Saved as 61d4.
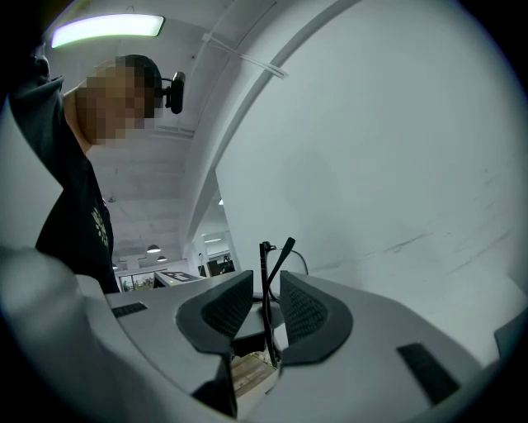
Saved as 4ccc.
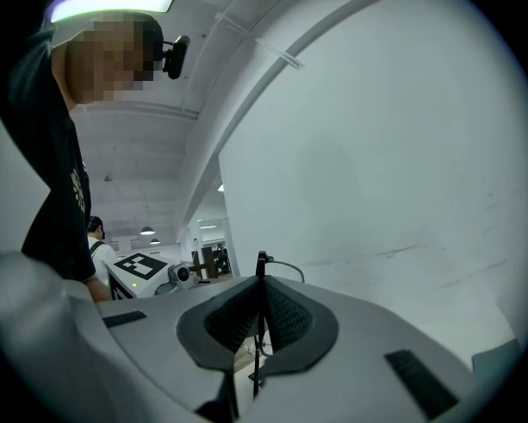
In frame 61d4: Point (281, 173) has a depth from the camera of 602 mm.
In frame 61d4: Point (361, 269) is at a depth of 353 mm.
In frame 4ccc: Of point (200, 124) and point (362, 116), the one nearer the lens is point (362, 116).
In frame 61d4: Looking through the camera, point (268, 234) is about 707 mm away.
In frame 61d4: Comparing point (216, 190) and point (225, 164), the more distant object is point (216, 190).
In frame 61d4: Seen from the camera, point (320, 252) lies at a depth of 475 mm.
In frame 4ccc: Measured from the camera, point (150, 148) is 2246 mm away.
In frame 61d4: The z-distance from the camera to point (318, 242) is 480 mm.
